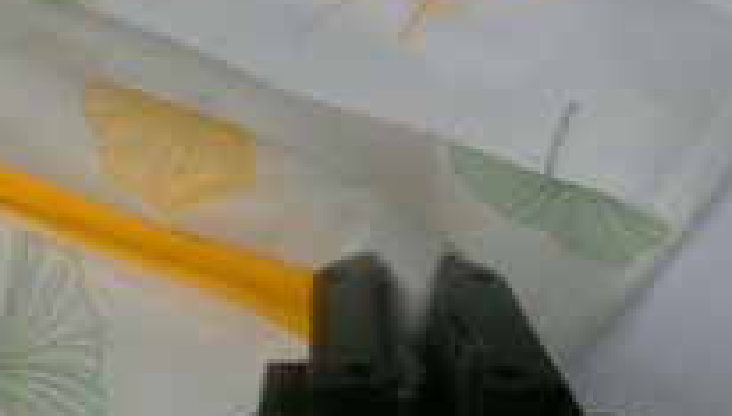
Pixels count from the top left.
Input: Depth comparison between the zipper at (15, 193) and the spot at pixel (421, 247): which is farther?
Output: The zipper at (15, 193).
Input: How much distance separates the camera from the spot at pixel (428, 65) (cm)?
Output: 24.1 centimetres.
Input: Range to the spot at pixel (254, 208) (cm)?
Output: 14.9 centimetres.
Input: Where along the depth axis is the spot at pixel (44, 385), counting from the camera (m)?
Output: 0.165 metres.
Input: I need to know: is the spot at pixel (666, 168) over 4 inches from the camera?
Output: Yes.
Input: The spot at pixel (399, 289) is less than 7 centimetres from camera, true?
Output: No.
